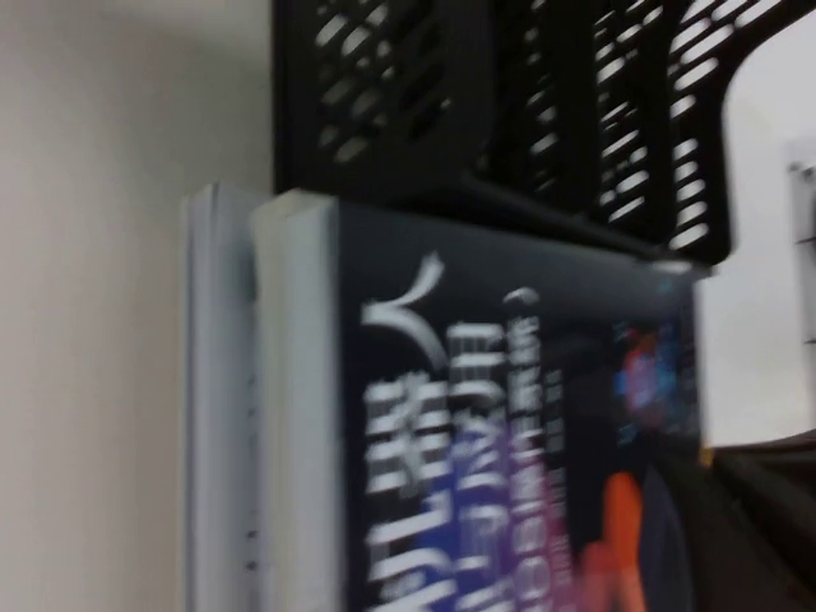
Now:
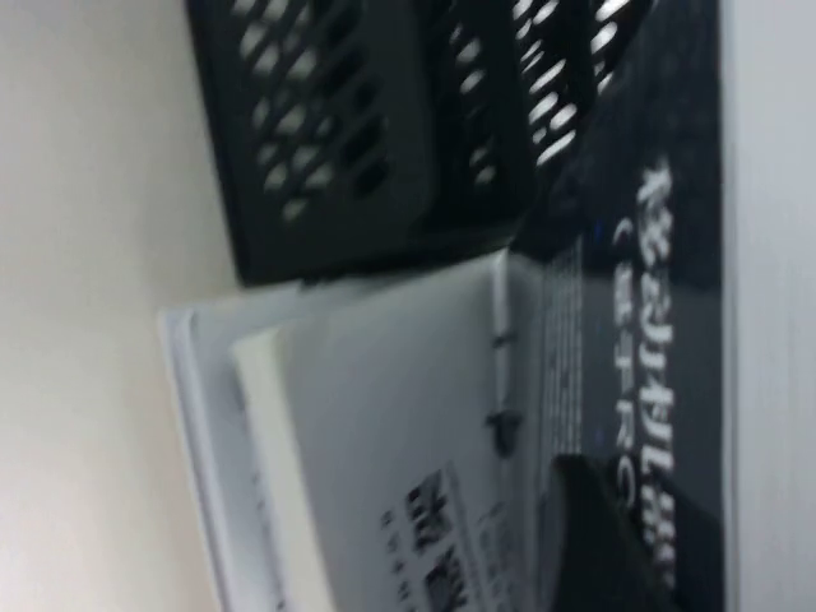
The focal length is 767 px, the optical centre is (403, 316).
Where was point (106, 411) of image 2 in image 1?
[120, 322]
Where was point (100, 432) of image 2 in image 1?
[108, 342]
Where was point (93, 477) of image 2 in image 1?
[90, 386]
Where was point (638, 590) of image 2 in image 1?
on the gripper
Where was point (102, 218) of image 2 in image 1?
[161, 136]
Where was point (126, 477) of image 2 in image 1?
[125, 398]
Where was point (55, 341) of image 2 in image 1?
[85, 234]
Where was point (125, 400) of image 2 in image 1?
[143, 319]
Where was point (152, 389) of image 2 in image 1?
[173, 317]
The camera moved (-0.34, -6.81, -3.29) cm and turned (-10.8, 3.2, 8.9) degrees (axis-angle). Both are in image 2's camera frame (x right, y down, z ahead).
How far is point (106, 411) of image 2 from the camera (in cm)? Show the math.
In image 1: (120, 322)
Lens distortion: small
Without the rotation = (120, 322) rotated by (10.8, -3.2, -8.9) degrees = (60, 224)
Disparity in y = 224 - 411 = -187 px
Pixels from centre = 224 - 316 = -92 px
Depth = (focal length · move down - pixels from centre · move ahead) / disparity = (767 · (-6.81) - (-92) · (-3.29)) / (-187) = (-5223.27 - 302.68) / (-187) = -5525.95 / (-187) = 29.6 cm
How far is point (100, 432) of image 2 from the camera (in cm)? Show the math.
In image 1: (108, 342)
Lens distortion: small
Without the rotation = (108, 342) rotated by (10.8, -3.2, -8.9) degrees = (52, 246)
Disparity in y = 246 - 432 = -186 px
Pixels from centre = 246 - 316 = -70 px
Depth = (focal length · move down - pixels from centre · move ahead) / disparity = (767 · (-6.81) - (-70) · (-3.29)) / (-186) = (-5223.27 - 230.3) / (-186) = -5453.57 / (-186) = 29.3 cm
